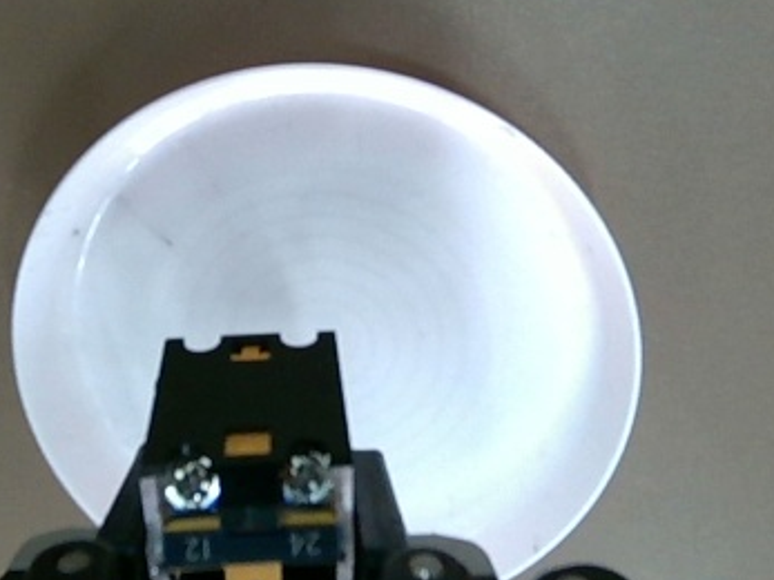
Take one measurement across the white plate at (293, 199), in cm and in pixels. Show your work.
Real size ≈ 17.8 cm
Edge pixels: (23, 264), (637, 351)
Size in the image = √((637 − 23)² + (351 − 264)²) = 620 px
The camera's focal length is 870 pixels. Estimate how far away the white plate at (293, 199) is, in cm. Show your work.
Distance = focal length × real size ÷ size in the image = 870 × 17.8 ÷ 620 = 25.0 cm
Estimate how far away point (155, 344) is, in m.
0.268
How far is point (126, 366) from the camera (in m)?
0.272
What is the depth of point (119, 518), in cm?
13.2
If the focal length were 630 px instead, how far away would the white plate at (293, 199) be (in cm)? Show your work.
Distance = focal length × real size ÷ size in the image = 630 × 17.8 ÷ 620 = 18.1 cm
